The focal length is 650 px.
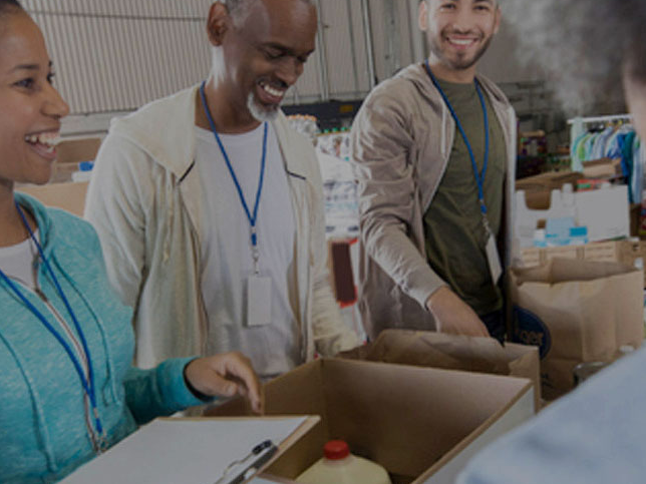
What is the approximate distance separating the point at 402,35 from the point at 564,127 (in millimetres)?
2512

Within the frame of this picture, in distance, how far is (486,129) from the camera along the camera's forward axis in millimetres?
1748

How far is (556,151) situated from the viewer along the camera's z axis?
7.65m

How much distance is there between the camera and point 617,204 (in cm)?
342

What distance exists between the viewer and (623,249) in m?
3.37

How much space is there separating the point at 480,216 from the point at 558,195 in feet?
5.75

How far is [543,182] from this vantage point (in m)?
3.78

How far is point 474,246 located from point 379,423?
71cm

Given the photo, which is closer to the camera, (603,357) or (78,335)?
(78,335)

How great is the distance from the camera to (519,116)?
8.00 meters

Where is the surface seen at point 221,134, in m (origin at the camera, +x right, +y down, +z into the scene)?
(-0.23, -0.25, 1.49)

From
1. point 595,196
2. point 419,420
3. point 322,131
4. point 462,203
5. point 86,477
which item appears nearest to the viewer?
point 86,477

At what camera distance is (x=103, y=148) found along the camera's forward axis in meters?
1.41

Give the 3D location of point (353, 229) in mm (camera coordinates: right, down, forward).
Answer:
(154, -61, 3290)

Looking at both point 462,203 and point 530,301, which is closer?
point 530,301

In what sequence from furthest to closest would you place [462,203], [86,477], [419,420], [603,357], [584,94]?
1. [462,203]
2. [603,357]
3. [419,420]
4. [86,477]
5. [584,94]

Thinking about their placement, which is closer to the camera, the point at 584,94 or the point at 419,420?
the point at 584,94

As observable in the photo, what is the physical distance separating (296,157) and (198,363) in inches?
26.7

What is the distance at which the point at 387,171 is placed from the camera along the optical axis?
1645 millimetres

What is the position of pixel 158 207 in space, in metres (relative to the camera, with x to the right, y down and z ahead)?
(-0.35, -0.07, 1.37)

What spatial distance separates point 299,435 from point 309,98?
6416 mm

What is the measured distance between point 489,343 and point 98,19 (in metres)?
5.08

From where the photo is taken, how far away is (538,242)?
10.3 feet
